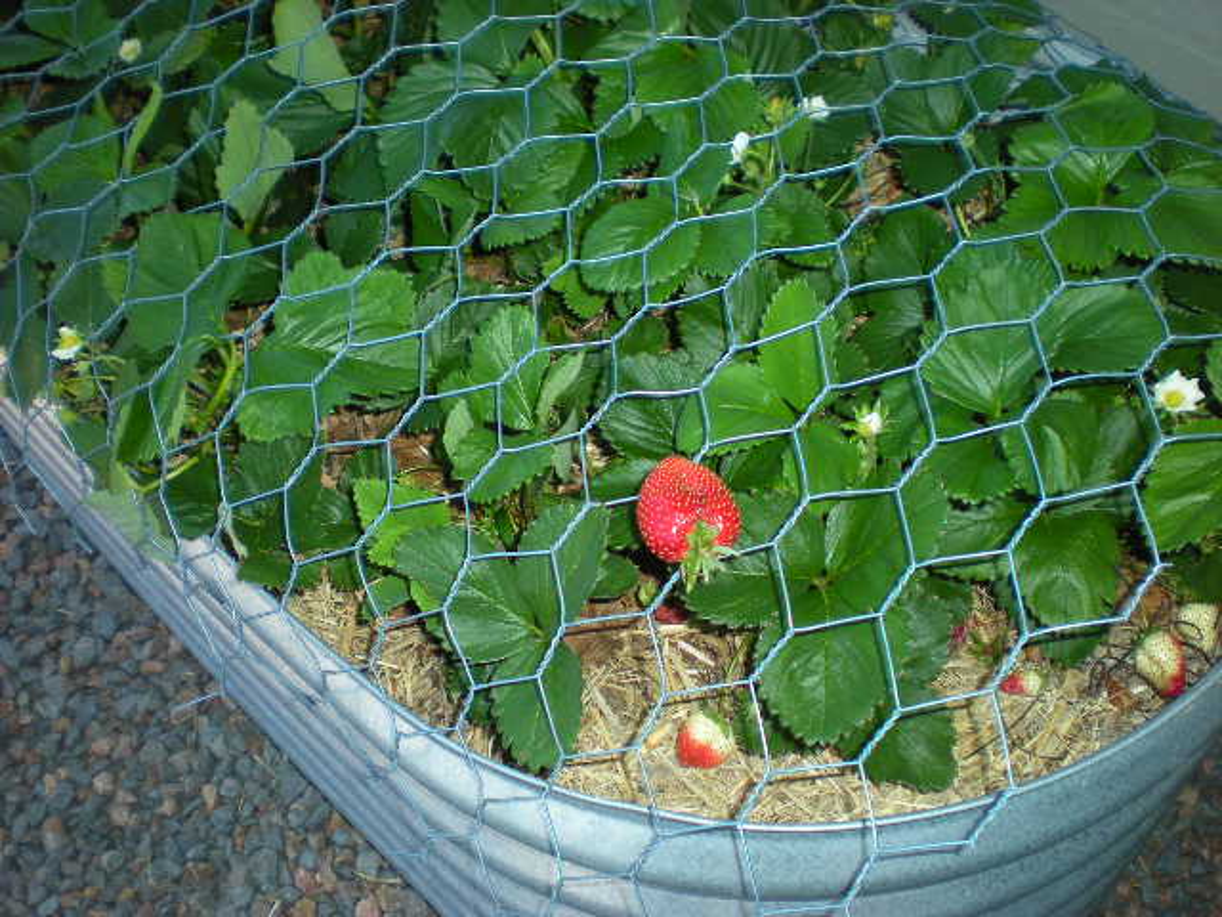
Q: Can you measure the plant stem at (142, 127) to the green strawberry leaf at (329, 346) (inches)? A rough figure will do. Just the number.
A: 6
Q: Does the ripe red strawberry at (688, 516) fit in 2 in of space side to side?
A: yes
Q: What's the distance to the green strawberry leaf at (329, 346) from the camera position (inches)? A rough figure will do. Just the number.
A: 29
